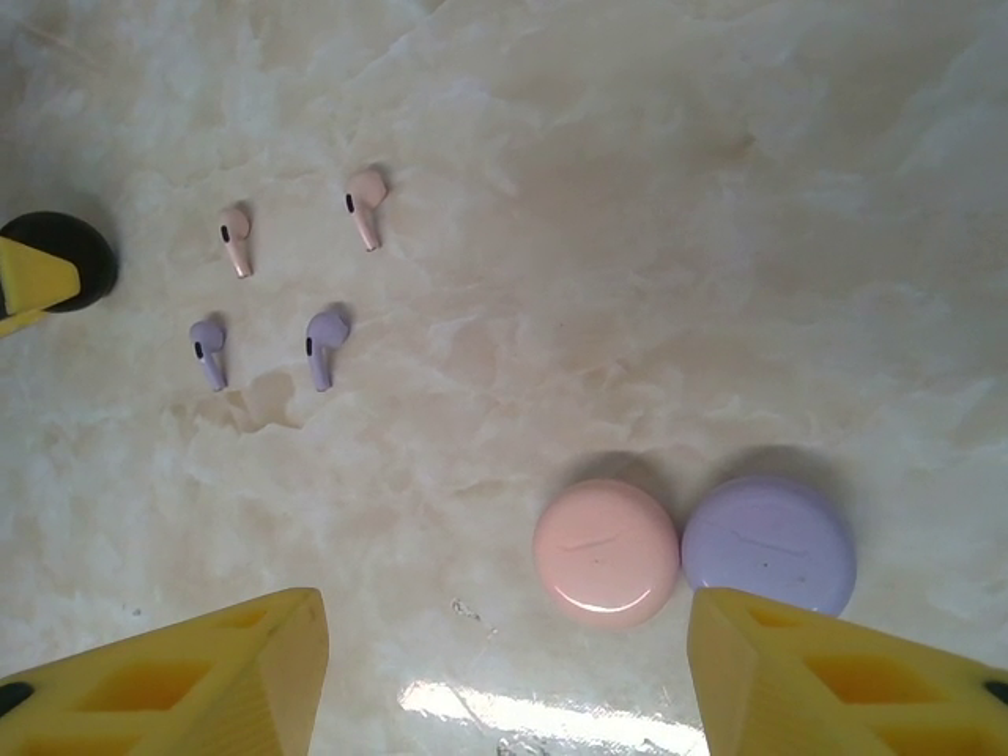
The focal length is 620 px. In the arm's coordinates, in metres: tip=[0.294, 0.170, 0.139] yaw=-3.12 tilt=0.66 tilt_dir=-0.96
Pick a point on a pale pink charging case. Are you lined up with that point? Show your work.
Pale pink charging case: pixel (607, 544)
Where the gripper would land if lowered vertically: (645, 523)
Offset right in the picture ~ -0.012 m
Offset up in the picture ~ -0.007 m
Picture right, in the arm's axes = (cos(yaw), sin(yaw)) = (cos(-3.12), sin(-3.12)) = (-1.000, -0.022)
Picture up, in the arm's axes = (-sin(yaw), cos(yaw)) = (0.022, -1.000)
Move = offset right * picture right + offset up * picture up = -0.012 * (-1.000, -0.022) + (-0.007) * (0.022, -1.000) = (0.012, 0.007) m
Target = tip + move = (0.294, 0.170) + (0.012, 0.007) = (0.306, 0.177) m
Distance to move = sqrt(0.012**2 + 0.007**2) = 0.014 m
Lined up (within 0.02 m)? 0.014 < 0.02, so yes
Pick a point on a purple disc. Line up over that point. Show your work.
Purple disc: pixel (764, 536)
Where the gripper would land if lowered vertically: (645, 523)
Offset right in the picture ~ 0.035 m
Offset up in the picture ~ -0.002 m
Picture right, in the arm's axes = (cos(yaw), sin(yaw)) = (cos(-3.12), sin(-3.12)) = (-1.000, -0.022)
Picture up, in the arm's axes = (-sin(yaw), cos(yaw)) = (0.022, -1.000)
Move = offset right * picture right + offset up * picture up = 0.035 * (-1.000, -0.022) + (-0.002) * (0.022, -1.000) = (-0.035, 0.001) m
Target = tip + move = (0.294, 0.170) + (-0.035, 0.001) = (0.259, 0.171) m
Distance to move = sqrt((-0.035)**2 + 0.001**2) = 0.035 m
Lined up before moving (within 0.02 m)? 0.035 >= 0.02, so no
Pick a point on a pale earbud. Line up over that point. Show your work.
Pale earbud: pixel (366, 189)
Where the gripper would land if lowered vertically: (645, 523)
Offset right in the picture ~ -0.111 m
Offset up in the picture ~ 0.130 m
Picture right, in the arm's axes = (cos(yaw), sin(yaw)) = (cos(-3.12), sin(-3.12)) = (-1.000, -0.022)
Picture up, in the arm's axes = (-sin(yaw), cos(yaw)) = (0.022, -1.000)
Move = offset right * picture right + offset up * picture up = -0.111 * (-1.000, -0.022) + 0.130 * (0.022, -1.000) = (0.114, -0.128) m
Target = tip + move = (0.294, 0.170) + (0.114, -0.128) = (0.408, 0.042) m
Distance to move = sqrt(0.114**2 + (-0.128)**2) = 0.171 m
Lined up before moving (within 0.02 m)? 0.171 >= 0.02, so no
